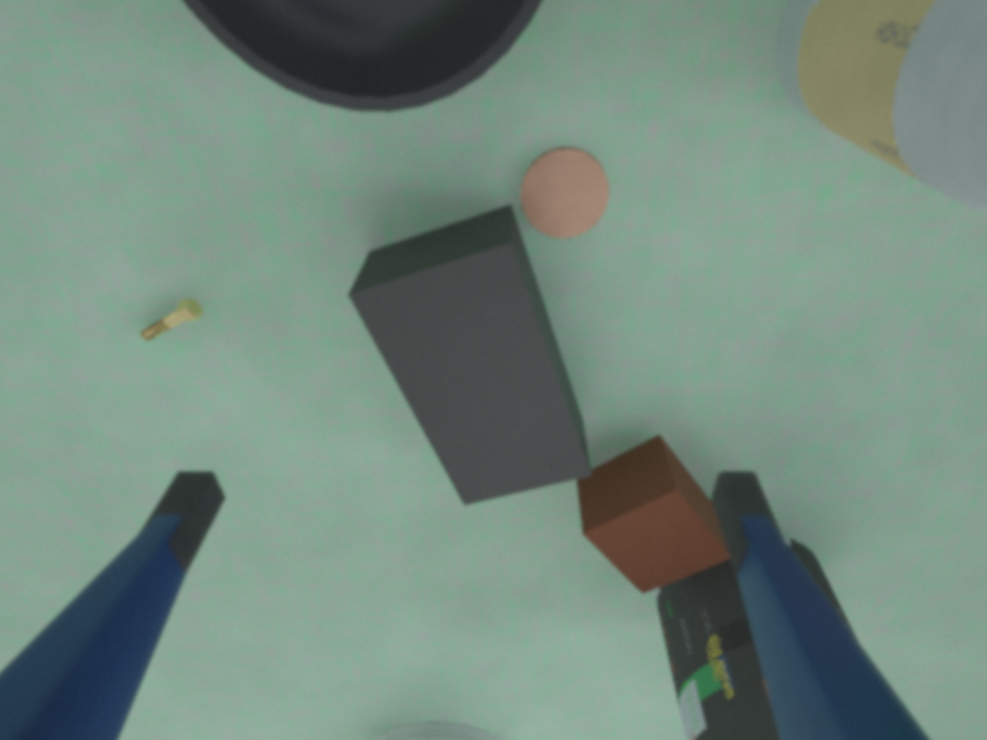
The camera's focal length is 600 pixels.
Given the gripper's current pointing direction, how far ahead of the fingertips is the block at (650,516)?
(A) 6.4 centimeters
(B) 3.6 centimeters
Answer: A
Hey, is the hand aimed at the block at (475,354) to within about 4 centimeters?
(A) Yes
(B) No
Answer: A
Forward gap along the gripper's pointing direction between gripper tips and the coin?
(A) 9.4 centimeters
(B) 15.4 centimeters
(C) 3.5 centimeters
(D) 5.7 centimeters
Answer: A
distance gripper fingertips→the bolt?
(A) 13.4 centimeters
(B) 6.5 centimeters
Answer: A
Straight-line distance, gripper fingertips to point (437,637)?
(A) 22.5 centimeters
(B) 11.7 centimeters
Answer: A
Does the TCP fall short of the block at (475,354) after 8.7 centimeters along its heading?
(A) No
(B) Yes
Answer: A
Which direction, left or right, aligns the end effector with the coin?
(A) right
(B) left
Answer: A
